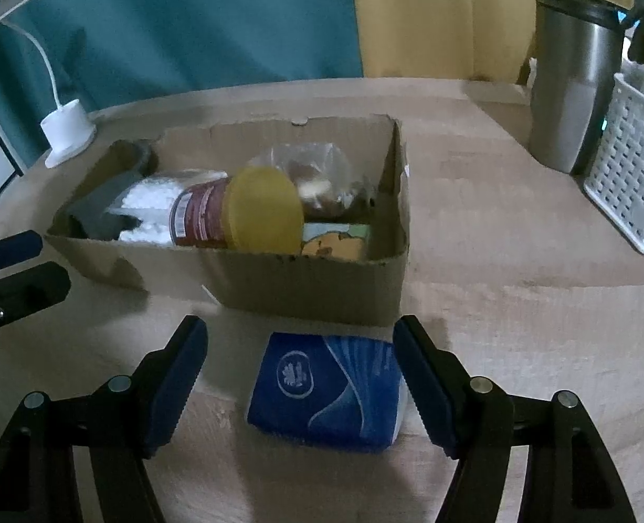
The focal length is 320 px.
Query: Where in the image can you see the table?
Result: [539, 309]
Query: How far does the blue tissue pack lie from the point of view of this shot?
Result: Approx. 15.1 cm.
Query: Find a cardboard box. Give the pixel, then the depth in centimeters.
Result: [304, 285], 15.6 cm
Query: How far away does the spot at [191, 283] sit from the point where this was shot?
Result: Approx. 18.1 cm.
Query: Find out if the spot at [523, 322] is farther than 40 cm from the camera
Result: No.
